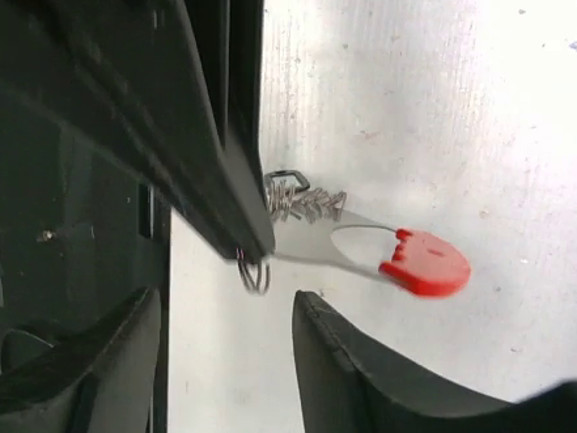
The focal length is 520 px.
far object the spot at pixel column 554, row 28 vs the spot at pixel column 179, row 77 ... the spot at pixel column 554, row 28
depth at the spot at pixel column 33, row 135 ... 36.3 cm
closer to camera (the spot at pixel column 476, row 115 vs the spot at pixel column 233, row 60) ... the spot at pixel column 233, row 60
